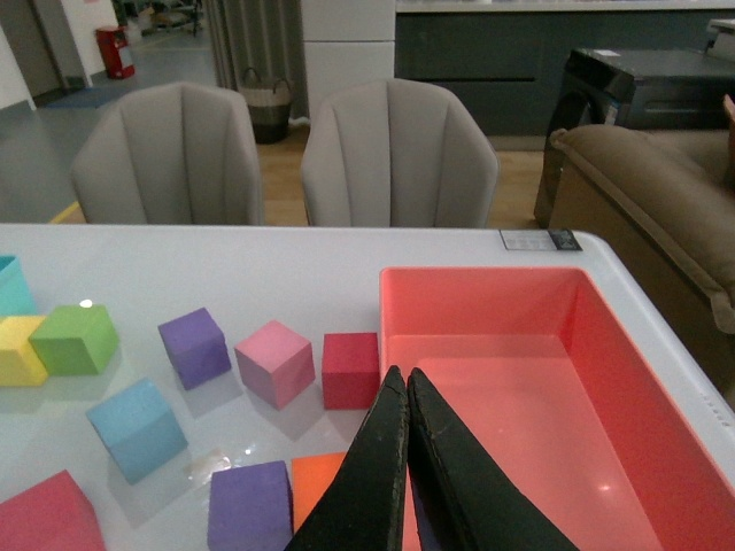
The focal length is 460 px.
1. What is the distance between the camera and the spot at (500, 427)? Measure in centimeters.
48.6 centimeters
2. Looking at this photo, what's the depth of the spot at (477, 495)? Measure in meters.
0.065 meters
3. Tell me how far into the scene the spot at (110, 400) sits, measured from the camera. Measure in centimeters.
44.4 centimeters
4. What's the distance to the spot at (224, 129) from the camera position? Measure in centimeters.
105.0 centimeters
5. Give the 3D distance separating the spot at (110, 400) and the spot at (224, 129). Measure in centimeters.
76.9 centimeters
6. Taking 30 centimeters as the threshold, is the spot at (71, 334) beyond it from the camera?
Yep
